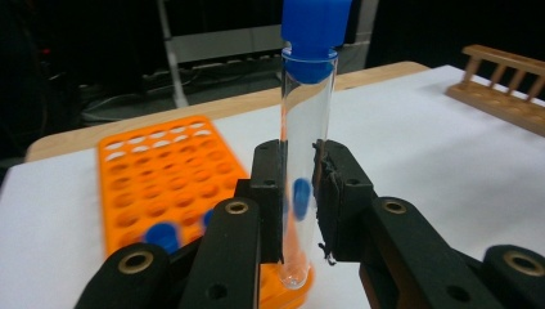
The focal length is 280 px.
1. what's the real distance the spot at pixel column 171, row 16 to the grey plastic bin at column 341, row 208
I can't find the grey plastic bin in this picture.
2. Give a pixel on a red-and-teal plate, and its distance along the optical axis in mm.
I don't see the red-and-teal plate anywhere in the frame.
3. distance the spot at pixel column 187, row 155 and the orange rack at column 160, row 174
roughly 35 mm
